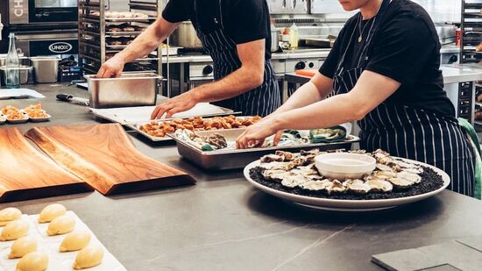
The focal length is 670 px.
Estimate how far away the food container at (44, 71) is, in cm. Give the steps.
Opposite edges: (30, 59), (59, 59)
True span ≈ 19.2 cm
Span in pixels = 59 − 30 = 29 px
Distance from the camera = focal length × true span / span in pixels = 670 × 19.2 / 29 = 443.6 cm
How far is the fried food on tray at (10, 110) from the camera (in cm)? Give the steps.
Opposite edges: (1, 111), (18, 108)
True span ≈ 7.9 cm
Span in pixels = √((18 − 1)² + (111 − 108)²) = 17 px
Distance from the camera = focal length × true span / span in pixels = 670 × 7.9 / 17 = 311.4 cm
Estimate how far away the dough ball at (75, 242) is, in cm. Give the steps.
Opposite edges: (60, 243), (90, 240)
True span ≈ 6.1 cm
Span in pixels = √((90 − 60)² + (243 − 240)²) = 30 px
Distance from the camera = focal length × true span / span in pixels = 670 × 6.1 / 30 = 136.2 cm
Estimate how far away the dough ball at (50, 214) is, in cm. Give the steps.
Opposite edges: (38, 221), (64, 206)
True span ≈ 6.9 cm
Span in pixels = √((64 − 38)² + (221 − 206)²) = 30 px
Distance from the camera = focal length × true span / span in pixels = 670 × 6.9 / 30 = 154.1 cm
